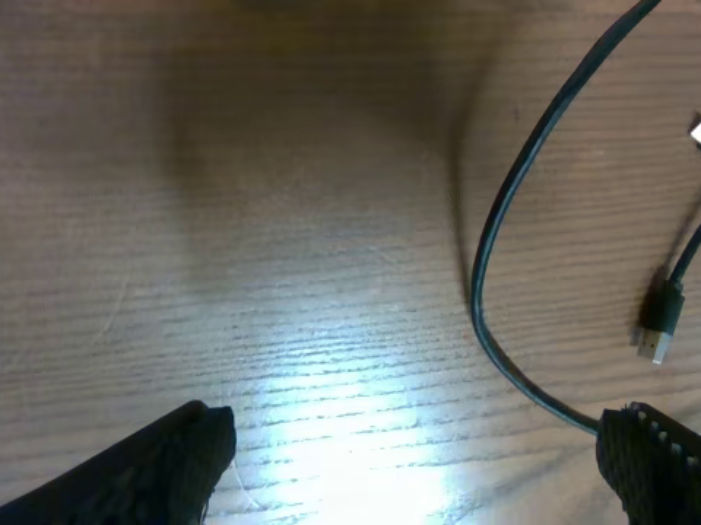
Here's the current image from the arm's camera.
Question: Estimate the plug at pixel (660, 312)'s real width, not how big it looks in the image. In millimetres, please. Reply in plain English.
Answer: The plug at pixel (660, 312) is approximately 14 mm in width.

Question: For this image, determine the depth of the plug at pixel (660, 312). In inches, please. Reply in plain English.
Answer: The estimated depth of the plug at pixel (660, 312) from the camera is 8.0 in.

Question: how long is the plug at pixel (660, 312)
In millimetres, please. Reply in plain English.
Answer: In real life, the plug at pixel (660, 312) is about 35 mm long.

